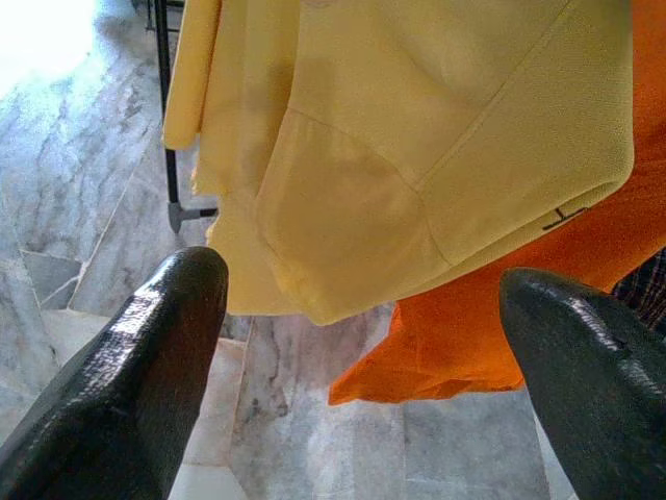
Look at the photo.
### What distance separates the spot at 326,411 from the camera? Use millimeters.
734 millimeters

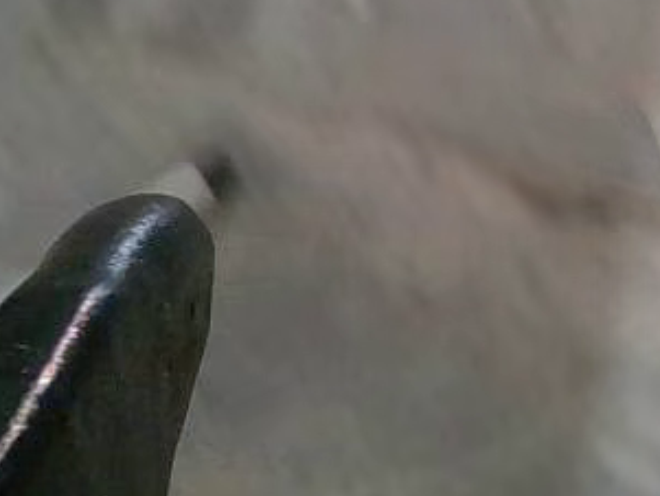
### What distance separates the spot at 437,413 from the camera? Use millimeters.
663 millimeters

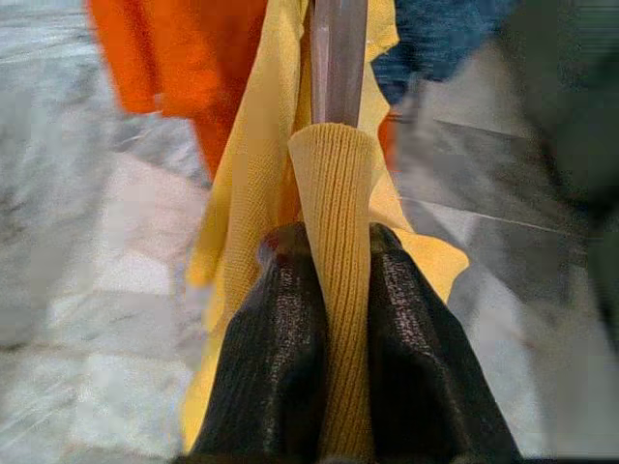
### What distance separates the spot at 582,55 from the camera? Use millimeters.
815 millimeters

